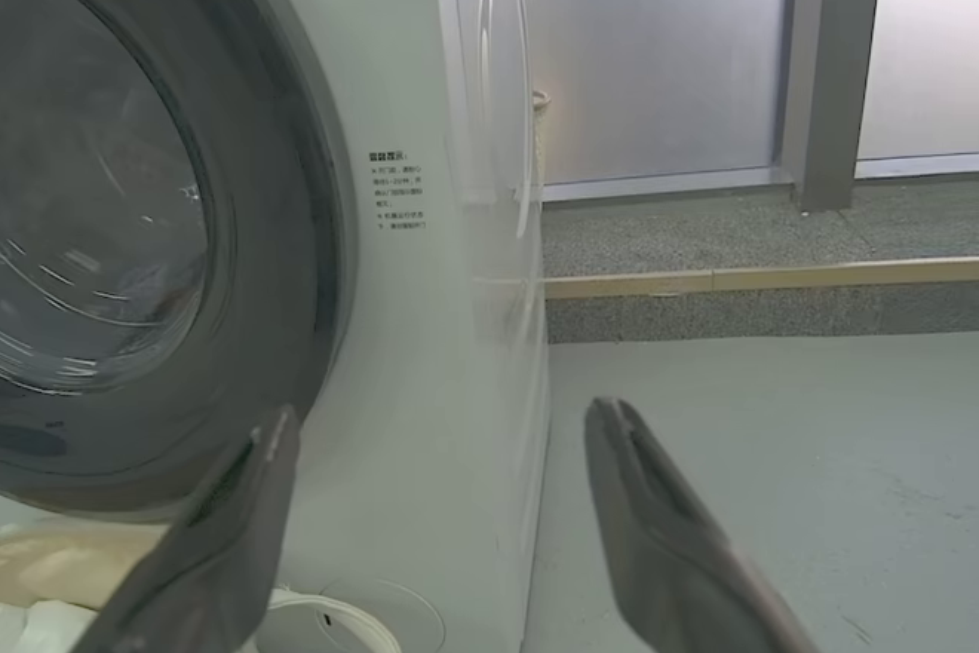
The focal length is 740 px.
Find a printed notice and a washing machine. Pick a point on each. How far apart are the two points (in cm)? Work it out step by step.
Printed notice: pixel (395, 172), depth ≈ 43.6 cm
Washing machine: pixel (71, 46), depth ≈ 46.7 cm
Gap in the image plane ≈ 22.8 cm
Depth gap = 46.7 − 43.6 = 3.1 cm
Distance = √(gap in the image plane² + depth gap²) = √(22.8² + 3.1²) = 23.0 cm
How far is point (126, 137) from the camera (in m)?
0.50
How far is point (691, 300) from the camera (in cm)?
116.5
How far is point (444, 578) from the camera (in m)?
0.59
